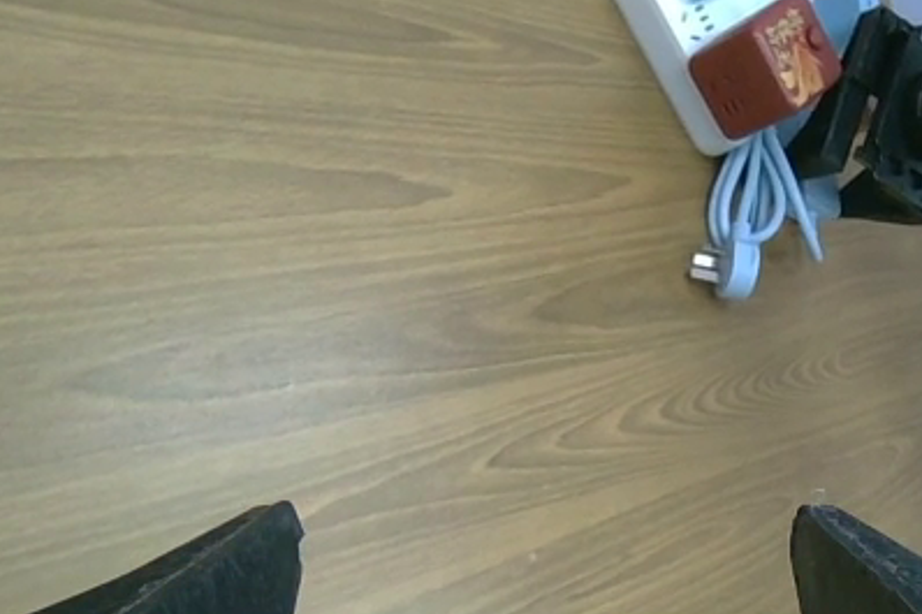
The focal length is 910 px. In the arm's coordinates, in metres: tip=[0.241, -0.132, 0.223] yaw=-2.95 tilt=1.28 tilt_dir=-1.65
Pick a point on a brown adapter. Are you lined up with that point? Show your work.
Brown adapter: at (767, 56)
Going straight down, the gripper lands at: (141, 606)
Error right in the picture ≈ 0.259 m
Error up in the picture ≈ 0.299 m
Picture right, in the arm's axes = (cos(yaw), sin(yaw)) = (cos(-2.95), sin(-2.95)) = (-0.982, -0.190)
Picture up, in the arm's axes = (-sin(yaw), cos(yaw)) = (0.190, -0.982)
Move = error right * picture right + error up * picture up = 0.259 * (-0.982, -0.190) + 0.299 * (0.190, -0.982) = (-0.198, -0.343) m
Goal = tip + move = (0.241, -0.132) + (-0.198, -0.343) = (0.043, -0.475) m
Distance to move = sqrt((-0.198)^2 + (-0.343)^2) = 0.396 m
Lined up (within 0.02 m)? 0.396 >= 0.02, so no
